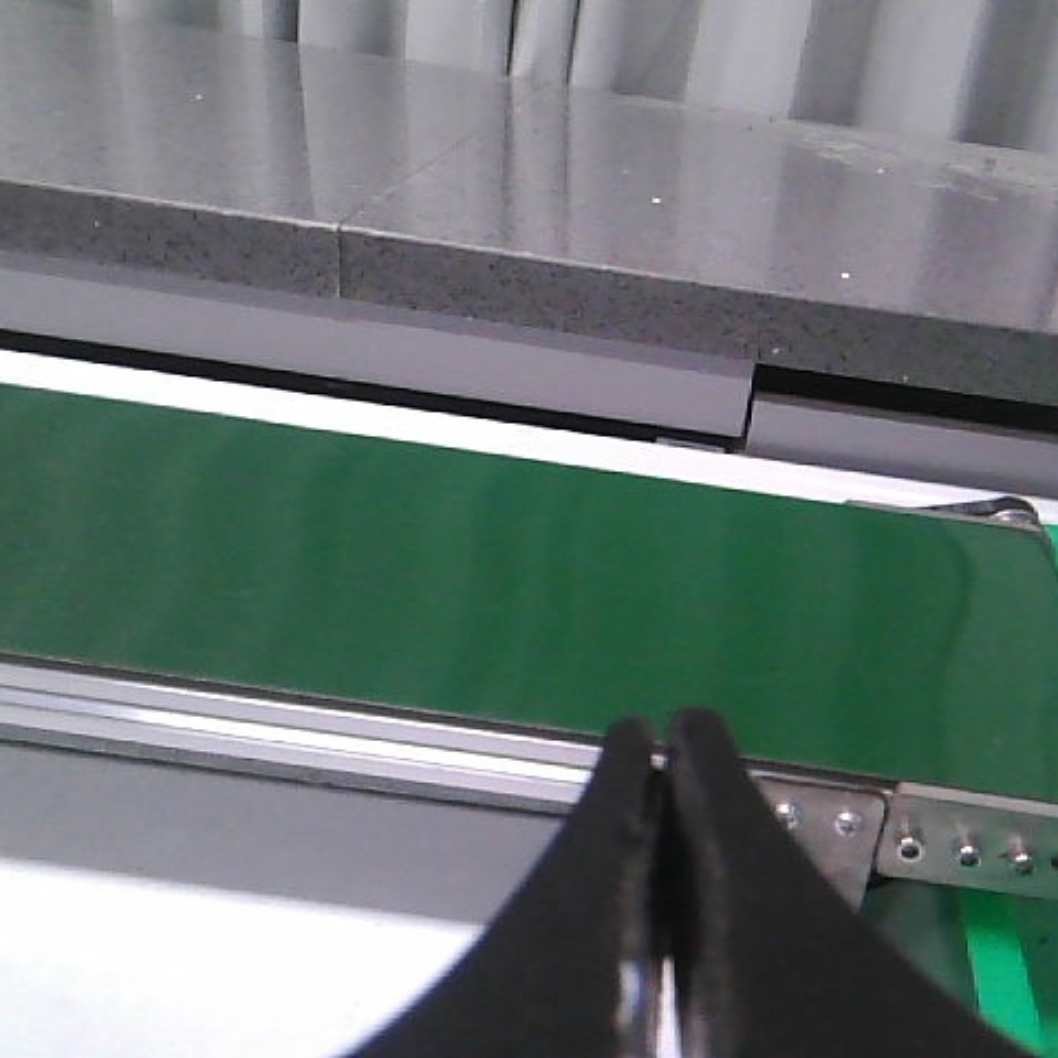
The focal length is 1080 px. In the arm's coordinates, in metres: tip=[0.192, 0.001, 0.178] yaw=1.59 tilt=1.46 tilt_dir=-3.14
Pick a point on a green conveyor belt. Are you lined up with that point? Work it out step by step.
Green conveyor belt: pixel (510, 574)
Going straight down, the gripper lands: below the picture
Offset right in the picture ≈ -0.041 m
Offset up in the picture ≈ 0.203 m
Picture right, in the arm's axes = (cos(yaw), sin(yaw)) = (cos(1.59), sin(1.59)) = (-0.019, 1.000)
Picture up, in the arm's axes = (-sin(yaw), cos(yaw)) = (-1.000, -0.019)
Move = offset right · picture right + offset up · picture up = -0.041 · (-0.019, 1.000) + 0.203 · (-1.000, -0.019) = (-0.202, -0.045) m
Target = tip + move = (0.192, 0.001) + (-0.202, -0.045) = (-0.010, -0.044) m
Distance to move = √((-0.202)² + (-0.045)²) = 0.207 m
Lined up (within 0.02 m)? 0.207 ≥ 0.02, so no
